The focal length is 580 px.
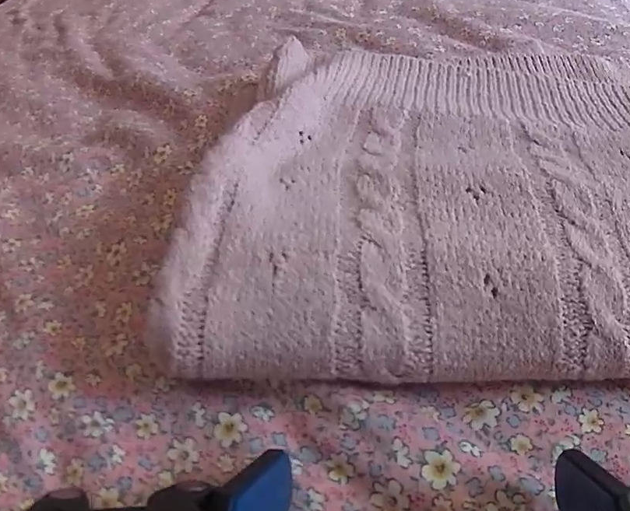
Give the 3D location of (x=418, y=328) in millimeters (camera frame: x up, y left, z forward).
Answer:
(-23, -32, 179)

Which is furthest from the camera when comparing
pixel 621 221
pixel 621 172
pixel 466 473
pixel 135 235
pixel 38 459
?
pixel 135 235

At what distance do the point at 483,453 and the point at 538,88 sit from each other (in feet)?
0.762

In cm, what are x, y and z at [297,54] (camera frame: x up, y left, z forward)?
(11.9, 1.3, 32.8)

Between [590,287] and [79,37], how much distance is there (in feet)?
1.636

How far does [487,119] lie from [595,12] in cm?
26.6

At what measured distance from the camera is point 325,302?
183mm

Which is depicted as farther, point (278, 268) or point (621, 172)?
point (621, 172)

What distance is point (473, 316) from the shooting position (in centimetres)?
17.9

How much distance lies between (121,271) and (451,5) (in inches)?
13.94

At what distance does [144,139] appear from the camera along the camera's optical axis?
0.312 meters

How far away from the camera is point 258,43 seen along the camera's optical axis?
1.377ft

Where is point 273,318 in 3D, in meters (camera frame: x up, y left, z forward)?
(-0.019, 0.013, 0.180)

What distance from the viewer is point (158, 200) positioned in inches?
10.92

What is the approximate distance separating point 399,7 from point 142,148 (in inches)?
10.38

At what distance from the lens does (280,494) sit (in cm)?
12.2

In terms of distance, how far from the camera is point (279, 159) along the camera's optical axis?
0.243 meters

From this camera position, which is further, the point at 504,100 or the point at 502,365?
the point at 504,100

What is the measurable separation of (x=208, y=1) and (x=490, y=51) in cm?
29.8

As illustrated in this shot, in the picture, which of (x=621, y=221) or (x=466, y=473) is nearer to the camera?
(x=466, y=473)

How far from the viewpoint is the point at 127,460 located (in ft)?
0.571

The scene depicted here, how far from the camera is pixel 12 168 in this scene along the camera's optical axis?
326 mm

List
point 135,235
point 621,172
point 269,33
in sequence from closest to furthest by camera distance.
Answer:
point 621,172 < point 135,235 < point 269,33
